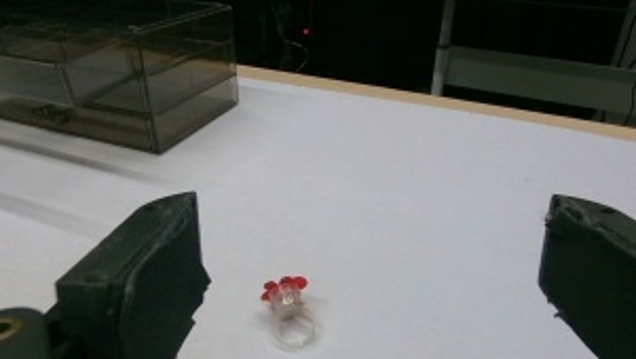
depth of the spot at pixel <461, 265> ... 28 cm.
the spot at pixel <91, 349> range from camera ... 6 cm.
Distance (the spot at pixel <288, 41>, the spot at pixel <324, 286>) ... 195 cm.
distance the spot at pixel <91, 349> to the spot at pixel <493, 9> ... 199 cm.
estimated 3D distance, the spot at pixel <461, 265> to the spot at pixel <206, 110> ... 28 cm.
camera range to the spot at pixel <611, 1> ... 166 cm.
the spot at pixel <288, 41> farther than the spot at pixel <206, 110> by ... 164 cm.
